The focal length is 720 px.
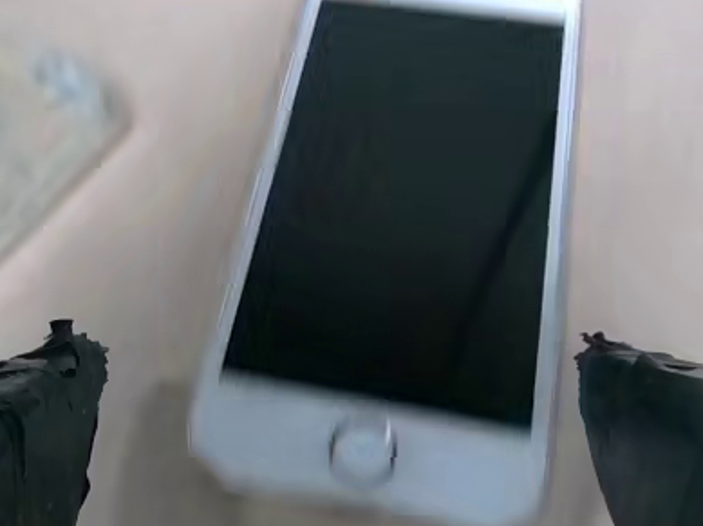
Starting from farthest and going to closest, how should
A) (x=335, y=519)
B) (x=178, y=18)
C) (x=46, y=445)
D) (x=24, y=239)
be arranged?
(x=178, y=18)
(x=24, y=239)
(x=335, y=519)
(x=46, y=445)

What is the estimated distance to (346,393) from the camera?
11.1 cm

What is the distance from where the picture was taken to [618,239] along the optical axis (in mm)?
131

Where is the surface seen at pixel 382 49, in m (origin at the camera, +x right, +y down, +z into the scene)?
(0.006, -0.043, 0.148)

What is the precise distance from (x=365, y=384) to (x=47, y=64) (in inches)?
3.87

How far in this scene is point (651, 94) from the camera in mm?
146

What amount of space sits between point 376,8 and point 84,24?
2.50 inches

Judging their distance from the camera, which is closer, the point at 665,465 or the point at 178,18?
the point at 665,465

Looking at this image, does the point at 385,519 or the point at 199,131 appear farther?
the point at 199,131

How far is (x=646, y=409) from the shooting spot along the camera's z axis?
3.33 inches

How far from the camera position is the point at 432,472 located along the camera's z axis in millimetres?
107

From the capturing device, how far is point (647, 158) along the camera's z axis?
139 millimetres

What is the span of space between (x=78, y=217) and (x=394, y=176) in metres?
0.060

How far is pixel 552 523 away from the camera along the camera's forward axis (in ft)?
0.346

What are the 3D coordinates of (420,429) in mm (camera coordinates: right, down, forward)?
(10, 25, 109)

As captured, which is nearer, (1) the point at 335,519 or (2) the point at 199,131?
(1) the point at 335,519

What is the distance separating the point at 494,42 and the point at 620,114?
0.093ft

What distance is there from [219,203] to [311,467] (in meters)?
0.053

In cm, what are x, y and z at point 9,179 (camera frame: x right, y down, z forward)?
(-6.7, -1.7, 13.5)

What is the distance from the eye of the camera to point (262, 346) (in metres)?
0.115

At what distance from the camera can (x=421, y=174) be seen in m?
0.133

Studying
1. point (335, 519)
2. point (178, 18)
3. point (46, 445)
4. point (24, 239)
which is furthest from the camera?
point (178, 18)

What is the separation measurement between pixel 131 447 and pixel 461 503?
0.052 meters
